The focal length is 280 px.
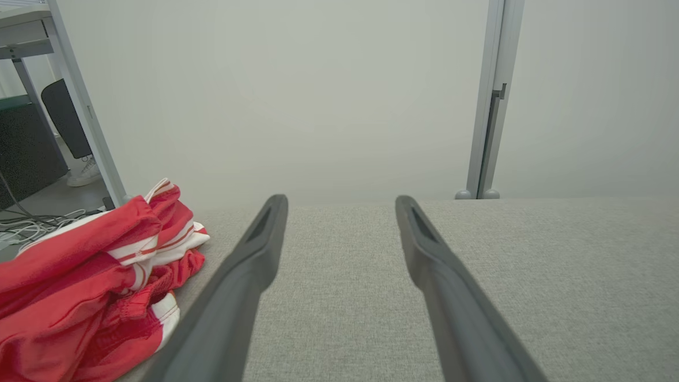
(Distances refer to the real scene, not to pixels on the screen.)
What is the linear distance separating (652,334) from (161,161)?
94.0 cm

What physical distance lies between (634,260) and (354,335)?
0.975ft

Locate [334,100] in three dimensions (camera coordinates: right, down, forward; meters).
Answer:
(-0.012, -0.208, 0.643)

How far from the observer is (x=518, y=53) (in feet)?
1.820

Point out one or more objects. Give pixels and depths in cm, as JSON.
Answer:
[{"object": "metal frame leg", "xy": [80, 101], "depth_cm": 73.2}]

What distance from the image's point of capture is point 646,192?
644 millimetres

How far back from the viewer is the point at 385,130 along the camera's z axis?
2.163 feet

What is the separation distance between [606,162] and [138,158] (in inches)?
46.97

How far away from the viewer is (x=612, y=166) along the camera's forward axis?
0.631 metres

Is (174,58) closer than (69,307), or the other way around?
(69,307)

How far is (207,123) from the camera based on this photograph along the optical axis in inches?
27.73

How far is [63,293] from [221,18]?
595 millimetres

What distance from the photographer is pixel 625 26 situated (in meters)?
0.504

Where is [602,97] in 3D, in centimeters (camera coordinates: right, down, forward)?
(57.2, -20.5, 56.8)

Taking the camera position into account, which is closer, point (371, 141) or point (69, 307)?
point (69, 307)

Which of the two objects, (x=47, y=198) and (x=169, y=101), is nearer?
(x=169, y=101)

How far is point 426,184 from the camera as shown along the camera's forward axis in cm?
70.8

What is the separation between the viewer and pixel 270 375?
20.9 cm
